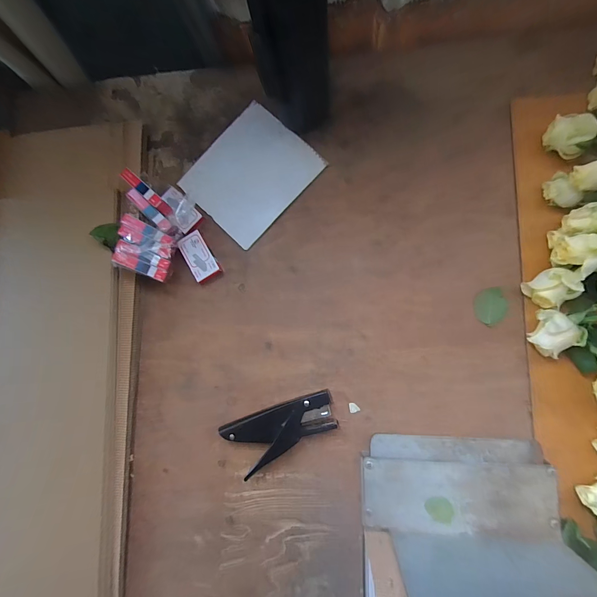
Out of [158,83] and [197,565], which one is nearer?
[197,565]

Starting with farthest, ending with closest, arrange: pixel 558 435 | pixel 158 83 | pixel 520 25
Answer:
pixel 158 83 > pixel 520 25 > pixel 558 435

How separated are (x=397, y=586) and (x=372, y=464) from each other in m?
0.11

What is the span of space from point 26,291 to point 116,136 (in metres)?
0.30

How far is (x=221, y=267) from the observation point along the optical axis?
45.1 centimetres

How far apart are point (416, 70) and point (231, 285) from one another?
416 mm

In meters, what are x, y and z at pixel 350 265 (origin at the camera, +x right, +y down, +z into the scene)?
(0.072, -0.046, 0.426)

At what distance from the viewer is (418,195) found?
42.6cm

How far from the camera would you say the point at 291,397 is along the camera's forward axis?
16.42 inches

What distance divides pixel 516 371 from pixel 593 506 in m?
0.16

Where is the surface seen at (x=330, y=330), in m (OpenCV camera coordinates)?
(0.044, 0.044, 0.421)

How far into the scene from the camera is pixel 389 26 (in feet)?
1.40

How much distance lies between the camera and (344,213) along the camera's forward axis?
0.43 meters

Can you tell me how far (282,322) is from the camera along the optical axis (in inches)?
16.98

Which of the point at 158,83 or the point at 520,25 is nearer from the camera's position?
the point at 520,25

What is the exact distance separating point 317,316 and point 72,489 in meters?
0.55

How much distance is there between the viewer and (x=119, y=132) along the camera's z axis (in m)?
0.49

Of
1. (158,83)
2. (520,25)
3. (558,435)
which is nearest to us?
(558,435)

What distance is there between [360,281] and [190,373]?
0.27m

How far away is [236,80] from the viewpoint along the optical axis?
0.52m

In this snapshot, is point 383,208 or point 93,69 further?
point 93,69

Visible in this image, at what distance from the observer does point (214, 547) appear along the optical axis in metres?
0.40

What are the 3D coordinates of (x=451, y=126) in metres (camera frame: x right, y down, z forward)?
(0.214, -0.241, 0.429)
